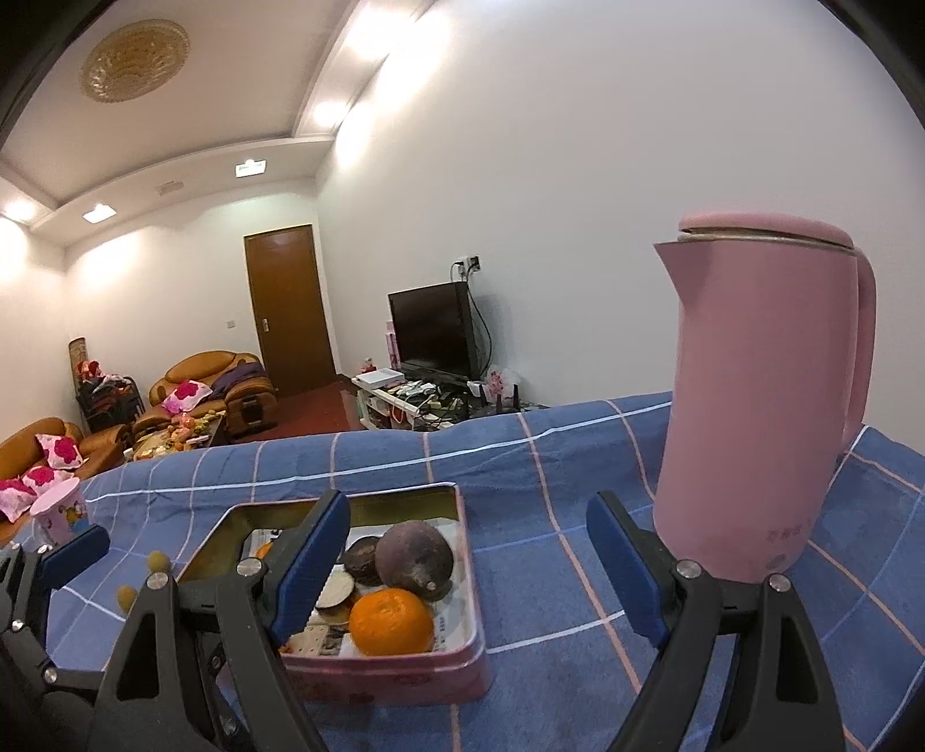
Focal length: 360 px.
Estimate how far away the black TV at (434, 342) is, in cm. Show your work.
Physical size ≈ 47.9 cm
Endpoints: (427, 287), (440, 381)
Size in pixels = sqrt((440 - 427)^2 + (381 - 287)^2) = 95 px
Depth = focal length * physical size / size in pixels = 360 * 47.9 / 95 = 181.5 cm
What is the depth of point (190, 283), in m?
3.031
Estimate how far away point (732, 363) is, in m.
0.143
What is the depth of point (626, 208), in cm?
90.3
